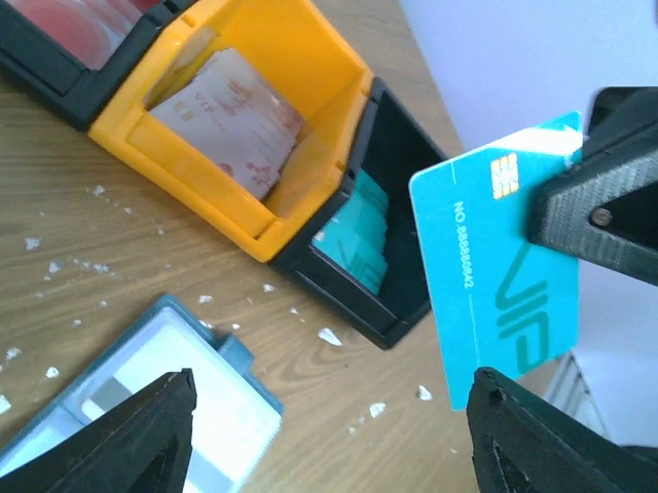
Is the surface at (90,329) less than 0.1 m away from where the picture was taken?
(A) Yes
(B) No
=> (B)
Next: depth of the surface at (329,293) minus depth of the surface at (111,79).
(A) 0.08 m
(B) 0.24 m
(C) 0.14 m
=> (A)
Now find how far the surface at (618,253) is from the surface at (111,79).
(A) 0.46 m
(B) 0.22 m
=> (B)
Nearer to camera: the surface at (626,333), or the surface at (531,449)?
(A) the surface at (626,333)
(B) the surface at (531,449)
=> (B)
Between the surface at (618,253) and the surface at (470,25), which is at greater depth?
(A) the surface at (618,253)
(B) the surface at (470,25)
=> (B)
